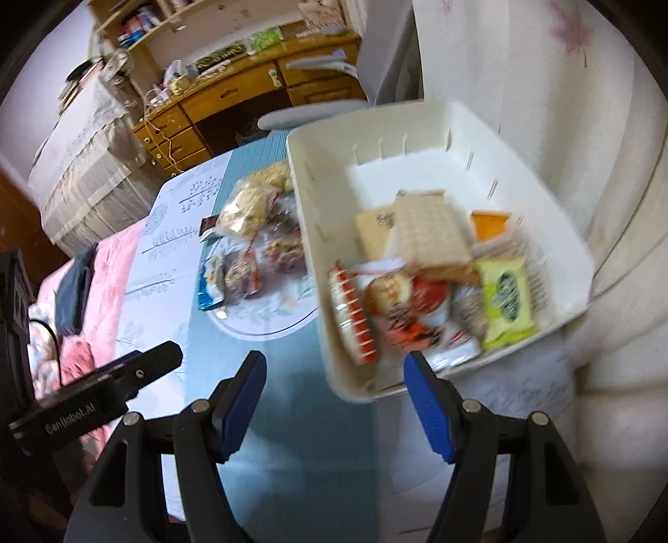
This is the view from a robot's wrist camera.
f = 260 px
Of the point at (243, 89) and the point at (362, 110), the camera is closer to the point at (362, 110).
A straight line from the point at (160, 255) to the point at (362, 110) would be 39.9 centimetres long.
The point at (345, 448) lies at roughly 20.7 centimetres from the camera.
Measured in 3D, the distance from the point at (296, 478) to the point at (345, 448) is 6.2 centimetres.
The distance from the camera to the point at (160, 255) comes out to 37.4 centimetres.
The z-distance from the camera to the point at (264, 291) is 29.4 centimetres.
The point at (296, 478) has a depth from the camera of 20.1 centimetres.
The point at (431, 138) appears at a camera distance of 31.5 centimetres.
